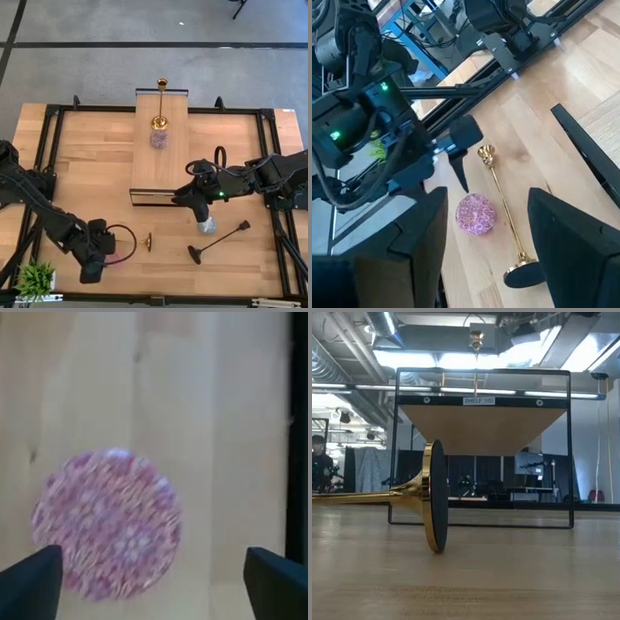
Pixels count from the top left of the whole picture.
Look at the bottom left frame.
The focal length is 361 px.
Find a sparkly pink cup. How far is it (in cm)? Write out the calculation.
Location: (107, 522)
Edges: (67, 462), (152, 584)
Span in the image = sqrt((152 - 67)**2 + (584 - 462)**2) = 149 px
True span ~ 6.0 cm
Distance from the camera = focal length * true span / span in the image = 361 * 6.0 / 149 = 14.5 cm
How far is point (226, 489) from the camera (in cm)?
20.0
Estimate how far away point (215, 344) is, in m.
0.202
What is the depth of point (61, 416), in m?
0.181
